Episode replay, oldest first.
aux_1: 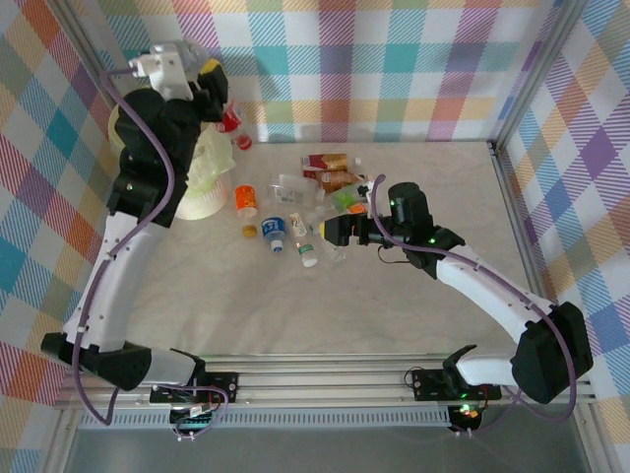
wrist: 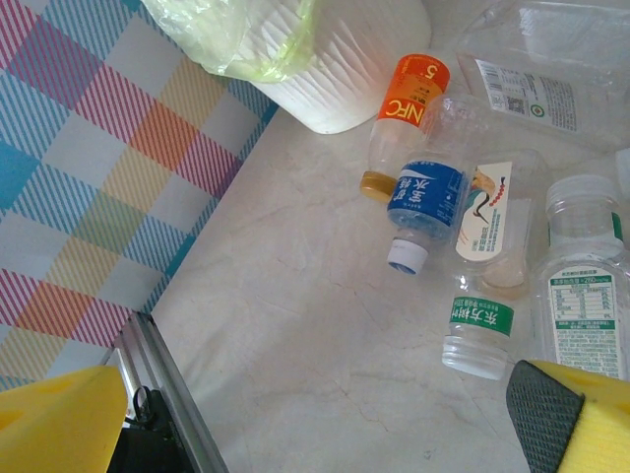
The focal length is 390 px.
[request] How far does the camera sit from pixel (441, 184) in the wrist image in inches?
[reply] About 12.4 in
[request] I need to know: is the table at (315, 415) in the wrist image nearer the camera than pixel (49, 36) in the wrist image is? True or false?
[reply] True
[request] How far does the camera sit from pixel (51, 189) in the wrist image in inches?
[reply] About 23.2 in
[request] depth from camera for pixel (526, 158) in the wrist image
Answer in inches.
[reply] About 10.9 in
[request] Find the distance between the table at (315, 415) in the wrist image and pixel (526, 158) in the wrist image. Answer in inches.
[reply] About 11.2 in
